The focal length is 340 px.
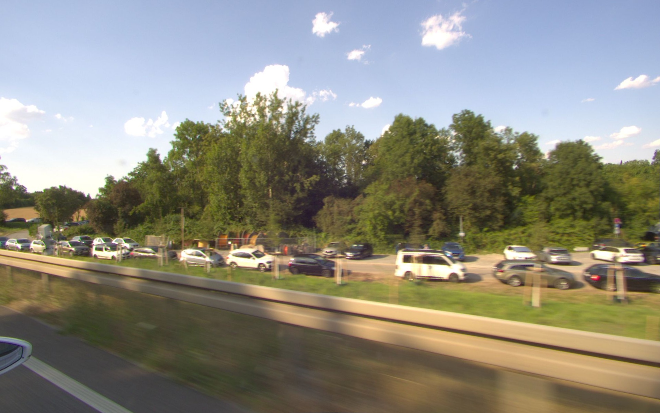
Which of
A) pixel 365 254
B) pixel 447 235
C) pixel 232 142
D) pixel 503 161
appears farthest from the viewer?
pixel 232 142

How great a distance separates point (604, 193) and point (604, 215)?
171 inches

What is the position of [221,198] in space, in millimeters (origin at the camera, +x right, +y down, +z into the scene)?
(-14926, -1881, 46166)

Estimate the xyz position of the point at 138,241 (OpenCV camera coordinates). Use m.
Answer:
(-26.53, 3.75, 46.67)

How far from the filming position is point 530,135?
4858cm

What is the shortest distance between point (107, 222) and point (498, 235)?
175ft

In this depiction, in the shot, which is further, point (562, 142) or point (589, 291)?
point (562, 142)

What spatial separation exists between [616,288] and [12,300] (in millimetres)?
27475

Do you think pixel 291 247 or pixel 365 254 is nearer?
pixel 365 254

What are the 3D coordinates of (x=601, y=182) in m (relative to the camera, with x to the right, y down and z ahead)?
(31.77, -3.43, 39.64)

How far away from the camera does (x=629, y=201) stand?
42.0m

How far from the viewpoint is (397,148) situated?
48171 mm

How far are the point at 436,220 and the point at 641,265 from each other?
18284 millimetres

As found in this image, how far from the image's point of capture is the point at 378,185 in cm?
4720

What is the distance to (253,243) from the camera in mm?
38225

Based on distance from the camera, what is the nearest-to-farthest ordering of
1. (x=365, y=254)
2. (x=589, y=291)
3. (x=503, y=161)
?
(x=589, y=291) → (x=365, y=254) → (x=503, y=161)

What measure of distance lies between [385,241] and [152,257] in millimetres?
23948

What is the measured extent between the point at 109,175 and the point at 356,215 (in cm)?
4691

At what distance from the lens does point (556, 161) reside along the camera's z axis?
143ft

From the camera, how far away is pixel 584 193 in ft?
130

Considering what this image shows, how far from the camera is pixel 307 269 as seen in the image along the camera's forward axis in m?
25.9

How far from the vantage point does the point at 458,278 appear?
22838 mm

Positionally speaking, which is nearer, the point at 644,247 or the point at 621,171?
the point at 644,247
